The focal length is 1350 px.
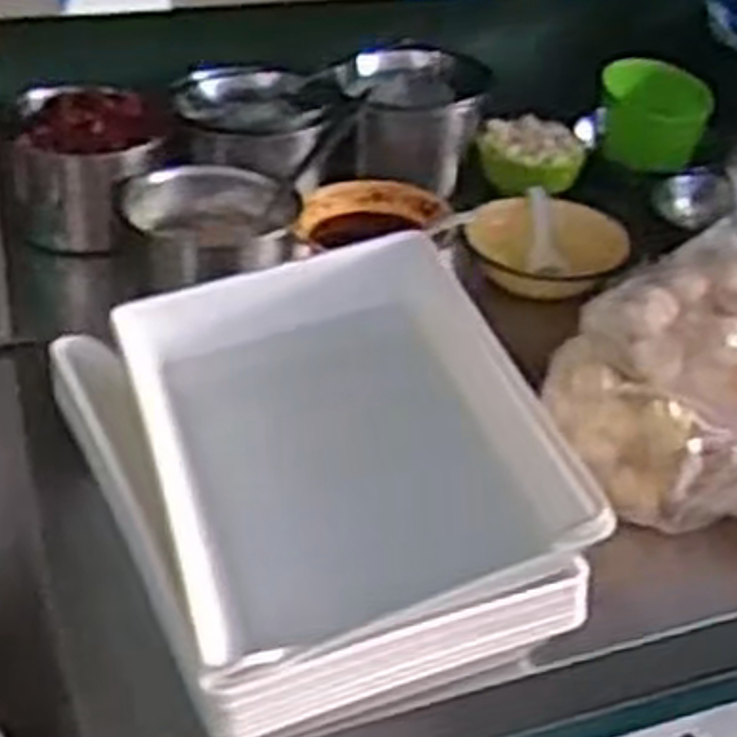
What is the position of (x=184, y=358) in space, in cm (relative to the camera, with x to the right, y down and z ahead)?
(-13.8, -0.7, 103.2)

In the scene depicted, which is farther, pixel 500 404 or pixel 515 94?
pixel 515 94

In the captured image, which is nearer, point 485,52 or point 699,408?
point 699,408

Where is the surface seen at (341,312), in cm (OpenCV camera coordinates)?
(-2.0, -4.3, 103.6)

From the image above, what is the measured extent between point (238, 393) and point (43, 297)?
0.37 meters

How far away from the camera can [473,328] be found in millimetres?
914

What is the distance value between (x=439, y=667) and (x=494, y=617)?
0.05 meters

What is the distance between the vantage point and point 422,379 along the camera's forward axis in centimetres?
104.1

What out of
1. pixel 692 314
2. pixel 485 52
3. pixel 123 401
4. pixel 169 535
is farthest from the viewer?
pixel 485 52

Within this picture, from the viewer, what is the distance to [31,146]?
1281 mm

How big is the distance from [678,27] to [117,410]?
1014 millimetres

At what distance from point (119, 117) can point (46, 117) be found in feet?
0.23

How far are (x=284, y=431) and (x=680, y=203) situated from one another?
543 mm

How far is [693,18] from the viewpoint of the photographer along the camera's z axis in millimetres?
1625

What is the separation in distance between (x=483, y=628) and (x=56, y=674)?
47.1 centimetres

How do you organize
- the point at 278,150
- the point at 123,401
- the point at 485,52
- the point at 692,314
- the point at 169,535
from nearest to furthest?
1. the point at 169,535
2. the point at 123,401
3. the point at 692,314
4. the point at 278,150
5. the point at 485,52

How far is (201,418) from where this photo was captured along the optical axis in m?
1.05

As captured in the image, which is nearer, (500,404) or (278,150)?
(500,404)

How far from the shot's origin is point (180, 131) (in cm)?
137.7

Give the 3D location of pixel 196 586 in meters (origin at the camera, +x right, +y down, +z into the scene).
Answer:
(-0.099, 0.125, 0.786)

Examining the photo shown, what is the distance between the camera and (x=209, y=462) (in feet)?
3.48

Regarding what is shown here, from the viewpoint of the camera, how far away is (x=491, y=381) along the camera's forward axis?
88.1 centimetres

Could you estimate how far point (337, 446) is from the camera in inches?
41.86
